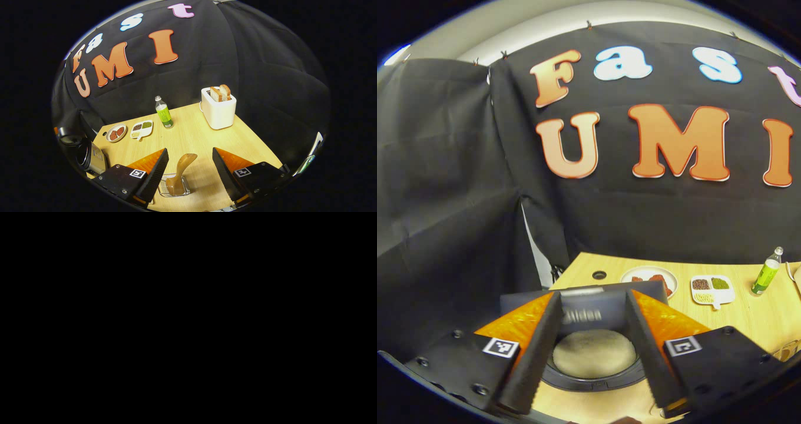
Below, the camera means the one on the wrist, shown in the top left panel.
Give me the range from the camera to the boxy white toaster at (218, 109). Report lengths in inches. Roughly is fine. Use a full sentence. The estimated depth of the boxy white toaster at (218, 109) from the camera is 15 inches.
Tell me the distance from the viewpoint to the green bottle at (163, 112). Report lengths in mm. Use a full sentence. The range from the camera to the green bottle at (163, 112) is 467 millimetres.
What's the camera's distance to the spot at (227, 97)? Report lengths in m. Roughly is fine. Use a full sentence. The distance from the camera to the spot at (227, 97) is 0.39 metres.
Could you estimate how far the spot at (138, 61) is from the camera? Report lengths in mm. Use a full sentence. The estimated depth of the spot at (138, 61) from the camera is 493 millimetres.
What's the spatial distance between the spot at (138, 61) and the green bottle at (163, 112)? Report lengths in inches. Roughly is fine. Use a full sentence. The spot at (138, 61) and the green bottle at (163, 112) sit about 17 inches from each other.
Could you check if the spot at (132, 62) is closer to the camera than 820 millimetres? Yep.
